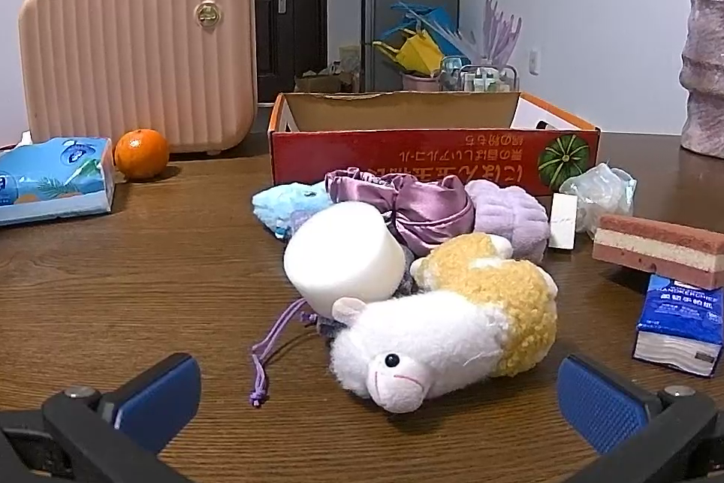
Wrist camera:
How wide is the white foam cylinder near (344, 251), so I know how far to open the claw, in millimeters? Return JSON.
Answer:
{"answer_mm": 55}
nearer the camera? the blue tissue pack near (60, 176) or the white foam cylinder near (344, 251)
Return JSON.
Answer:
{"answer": "white foam cylinder"}
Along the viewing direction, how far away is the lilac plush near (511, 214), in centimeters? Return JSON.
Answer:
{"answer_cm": 38.6}
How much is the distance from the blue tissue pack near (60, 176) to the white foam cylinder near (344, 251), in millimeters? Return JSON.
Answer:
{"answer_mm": 337}
